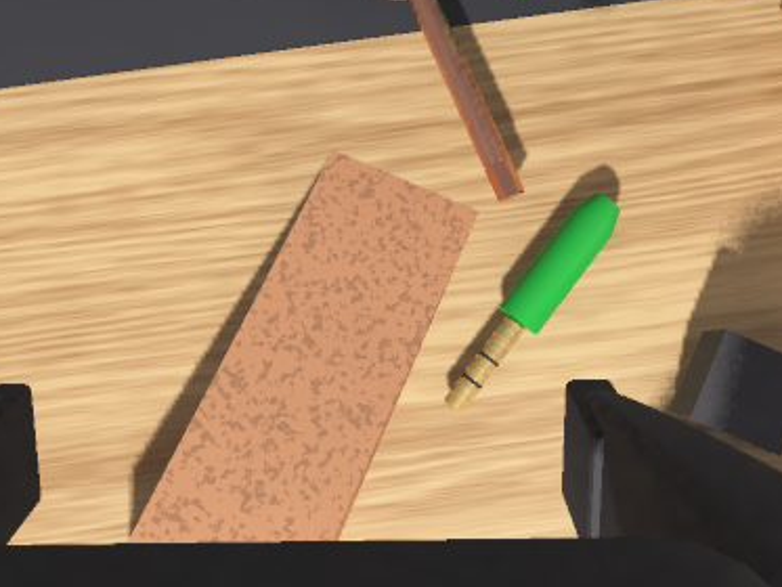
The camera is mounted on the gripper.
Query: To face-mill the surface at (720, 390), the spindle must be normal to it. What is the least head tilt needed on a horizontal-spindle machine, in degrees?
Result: roughly 90°
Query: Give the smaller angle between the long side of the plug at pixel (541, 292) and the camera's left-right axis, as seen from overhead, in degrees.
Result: roughly 52°
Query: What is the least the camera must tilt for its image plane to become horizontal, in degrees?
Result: roughly 6°
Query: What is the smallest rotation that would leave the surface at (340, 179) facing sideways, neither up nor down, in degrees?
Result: roughly 73°
